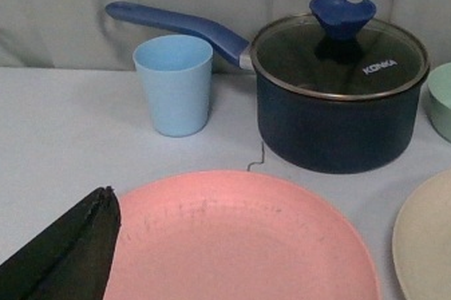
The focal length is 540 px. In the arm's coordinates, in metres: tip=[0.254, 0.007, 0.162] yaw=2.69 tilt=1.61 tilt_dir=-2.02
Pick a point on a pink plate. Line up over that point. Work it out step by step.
Pink plate: pixel (242, 285)
Where the gripper would land: below the image
Error right in the image ≈ -0.024 m
Error up in the image ≈ 0.194 m
Image right, in the arm's axes = (cos(yaw), sin(yaw)) = (cos(2.69), sin(2.69)) = (-0.900, 0.436)
Image up, in the arm's axes = (-sin(yaw), cos(yaw)) = (-0.436, -0.900)
Move = error right * image right + error up * image up = -0.024 * (-0.900, 0.436) + 0.194 * (-0.436, -0.900) = (-0.063, -0.185) m
Goal = tip + move = (0.254, 0.007) + (-0.063, -0.185) = (0.191, -0.178) m
Length of the move = sqrt((-0.063)^2 + (-0.185)^2) = 0.195 m
Already lined up (within 0.02 m)? 0.195 >= 0.02, so no
